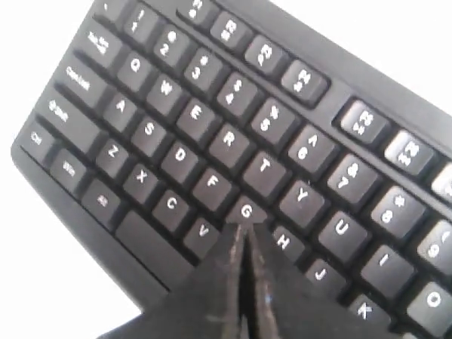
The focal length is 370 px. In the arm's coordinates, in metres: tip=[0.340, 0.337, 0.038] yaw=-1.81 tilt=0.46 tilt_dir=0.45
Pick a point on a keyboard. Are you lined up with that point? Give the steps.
Keyboard: at (185, 117)
Going straight down, the gripper lands at: (266, 249)
Gap right in the image ~ -0.038 m
Gap up in the image ~ 0.055 m
Image right, in the arm's axes = (cos(yaw), sin(yaw)) = (cos(-1.81), sin(-1.81)) = (-0.237, -0.972)
Image up, in the arm's axes = (-sin(yaw), cos(yaw)) = (0.972, -0.237)
Move = gap right * image right + gap up * image up = -0.038 * (-0.237, -0.972) + 0.055 * (0.972, -0.237) = (0.062, 0.024) m
Target = tip + move = (0.340, 0.337) + (0.062, 0.024) = (0.402, 0.361) m
Distance to move = sqrt(0.062**2 + 0.024**2) = 0.066 m
Lined up (within 0.02 m)? 0.066 >= 0.02, so no
